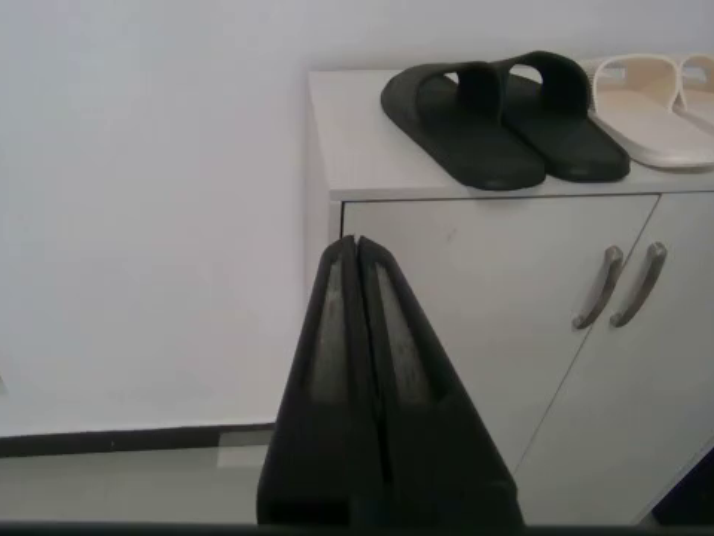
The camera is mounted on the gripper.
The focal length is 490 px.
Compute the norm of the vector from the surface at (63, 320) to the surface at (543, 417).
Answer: 0.652 m
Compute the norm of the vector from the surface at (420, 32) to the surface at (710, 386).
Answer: 0.489 m
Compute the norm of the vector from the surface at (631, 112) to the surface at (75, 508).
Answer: 0.978 m
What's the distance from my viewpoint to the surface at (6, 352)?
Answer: 0.687 m
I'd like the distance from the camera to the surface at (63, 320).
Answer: 0.668 m
